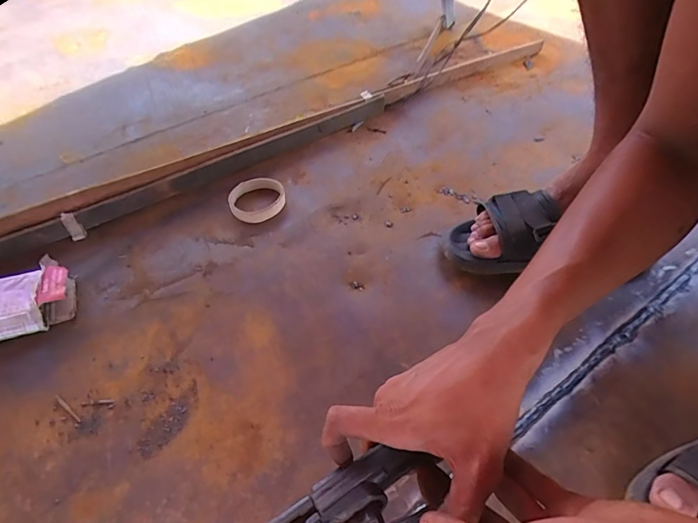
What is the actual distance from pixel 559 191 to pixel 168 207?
0.563m

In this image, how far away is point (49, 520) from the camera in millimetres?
358

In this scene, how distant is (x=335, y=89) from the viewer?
0.980m

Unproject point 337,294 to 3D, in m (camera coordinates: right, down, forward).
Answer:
(-0.017, 0.042, 0.541)

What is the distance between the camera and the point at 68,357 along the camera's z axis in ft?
1.521

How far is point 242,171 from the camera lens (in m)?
0.716

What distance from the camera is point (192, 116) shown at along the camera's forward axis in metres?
0.845

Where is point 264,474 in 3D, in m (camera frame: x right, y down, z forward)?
(-0.083, 0.207, 0.398)

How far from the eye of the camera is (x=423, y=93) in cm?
88.0

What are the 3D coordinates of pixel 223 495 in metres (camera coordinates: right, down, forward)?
(-0.120, 0.222, 0.383)

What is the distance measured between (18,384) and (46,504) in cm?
14.8

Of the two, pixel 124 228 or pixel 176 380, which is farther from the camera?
pixel 124 228

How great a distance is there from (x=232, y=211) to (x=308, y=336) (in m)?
0.253

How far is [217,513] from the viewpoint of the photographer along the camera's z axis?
373 millimetres

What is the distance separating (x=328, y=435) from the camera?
0.971ft

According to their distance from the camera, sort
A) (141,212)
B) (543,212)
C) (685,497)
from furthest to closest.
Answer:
(141,212)
(543,212)
(685,497)

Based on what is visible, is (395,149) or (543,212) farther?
(395,149)

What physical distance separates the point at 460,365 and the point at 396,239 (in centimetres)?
33.3

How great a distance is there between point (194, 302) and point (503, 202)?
0.429 metres

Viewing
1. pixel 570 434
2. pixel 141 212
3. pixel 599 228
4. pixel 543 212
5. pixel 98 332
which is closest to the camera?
pixel 599 228

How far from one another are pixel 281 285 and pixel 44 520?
13.47 inches

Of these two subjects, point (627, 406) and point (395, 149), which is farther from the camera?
point (395, 149)

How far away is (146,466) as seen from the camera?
39.3cm
